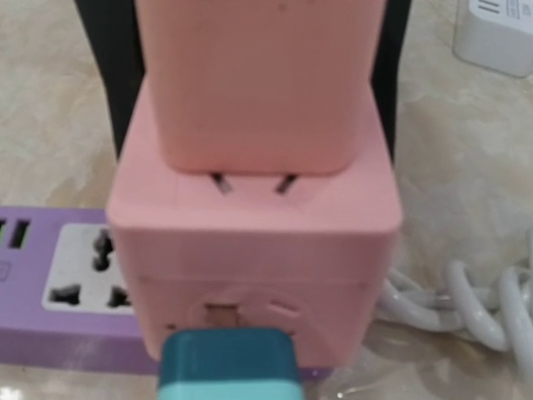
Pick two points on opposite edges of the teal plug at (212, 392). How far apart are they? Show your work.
True size ≈ 2.6 cm
Edge pixels: (157, 392), (302, 392)
Apparent size = 302 − 157 = 145 px
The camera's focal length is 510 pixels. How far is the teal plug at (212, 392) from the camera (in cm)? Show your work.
Depth = focal length × true size / apparent size = 510 × 2.6 / 145 = 9.1 cm
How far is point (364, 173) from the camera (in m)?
0.10
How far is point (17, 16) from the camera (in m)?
0.32
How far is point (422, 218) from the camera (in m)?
0.21
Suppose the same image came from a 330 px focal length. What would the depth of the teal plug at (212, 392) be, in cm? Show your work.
Depth = focal length × true size / apparent size = 330 × 2.6 / 145 = 5.9 cm
